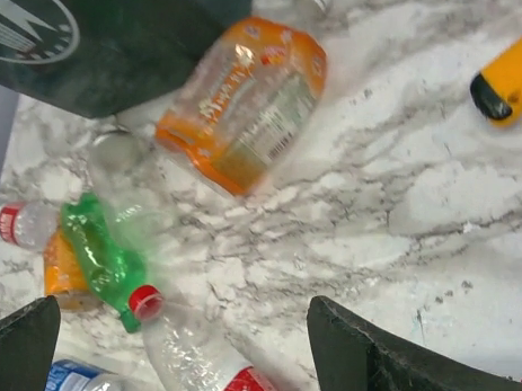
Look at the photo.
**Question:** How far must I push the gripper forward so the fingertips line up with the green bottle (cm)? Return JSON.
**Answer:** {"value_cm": 19.1}

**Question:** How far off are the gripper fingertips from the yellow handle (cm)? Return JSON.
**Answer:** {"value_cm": 25.2}

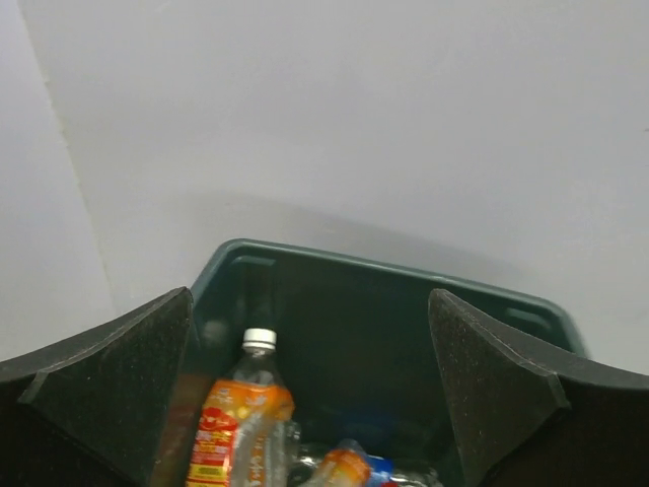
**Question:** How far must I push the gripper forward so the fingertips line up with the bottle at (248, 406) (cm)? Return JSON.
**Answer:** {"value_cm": 3.3}

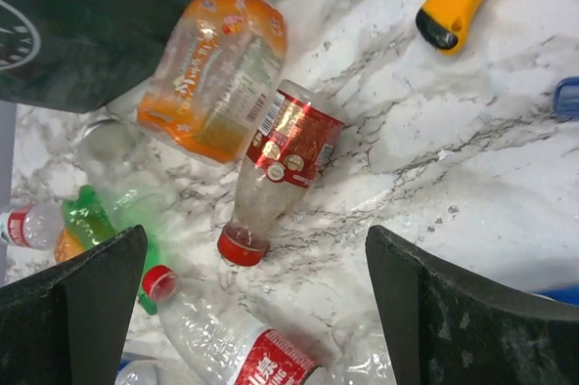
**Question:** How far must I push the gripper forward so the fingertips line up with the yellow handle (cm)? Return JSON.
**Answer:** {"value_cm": 16.0}

